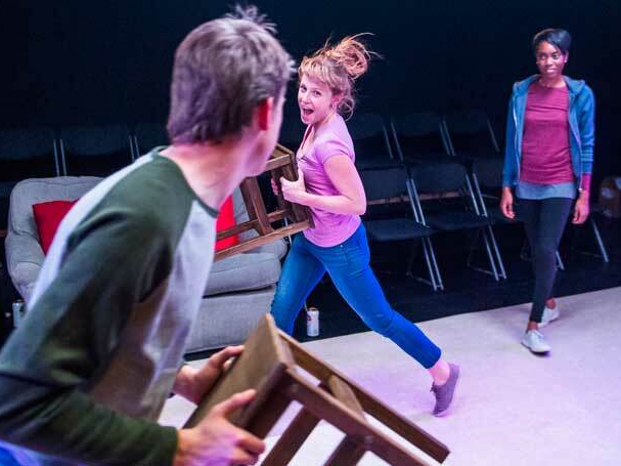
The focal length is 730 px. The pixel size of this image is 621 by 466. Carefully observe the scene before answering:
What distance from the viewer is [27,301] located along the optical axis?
360 cm

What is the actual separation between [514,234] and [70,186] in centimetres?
377

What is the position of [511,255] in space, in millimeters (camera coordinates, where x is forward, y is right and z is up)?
(5884, 1610, -181)

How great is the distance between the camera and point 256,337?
4.25ft

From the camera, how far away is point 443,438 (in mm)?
3006

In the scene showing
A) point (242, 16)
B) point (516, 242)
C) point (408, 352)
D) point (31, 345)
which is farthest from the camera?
point (516, 242)

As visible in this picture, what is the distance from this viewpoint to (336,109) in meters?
2.84

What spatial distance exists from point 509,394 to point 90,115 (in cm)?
372

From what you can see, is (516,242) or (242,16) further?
(516,242)

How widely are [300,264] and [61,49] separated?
3276mm

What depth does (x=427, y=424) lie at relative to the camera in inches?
123

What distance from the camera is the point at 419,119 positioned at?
6.31m

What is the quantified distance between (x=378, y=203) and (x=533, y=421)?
3100 mm

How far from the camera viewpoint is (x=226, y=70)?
3.47ft

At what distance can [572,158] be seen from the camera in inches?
150

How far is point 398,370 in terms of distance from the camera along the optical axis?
3.68 meters

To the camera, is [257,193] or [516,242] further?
[516,242]

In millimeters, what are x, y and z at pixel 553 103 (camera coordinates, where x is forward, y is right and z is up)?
(3801, 1263, 669)

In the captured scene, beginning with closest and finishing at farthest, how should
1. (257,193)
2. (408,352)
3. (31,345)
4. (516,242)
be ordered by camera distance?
1. (31,345)
2. (257,193)
3. (408,352)
4. (516,242)

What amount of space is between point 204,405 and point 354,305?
167 cm

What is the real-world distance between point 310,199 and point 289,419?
1.01m

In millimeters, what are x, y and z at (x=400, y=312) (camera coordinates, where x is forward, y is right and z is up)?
(4559, 561, -497)

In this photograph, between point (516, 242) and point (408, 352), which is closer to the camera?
point (408, 352)
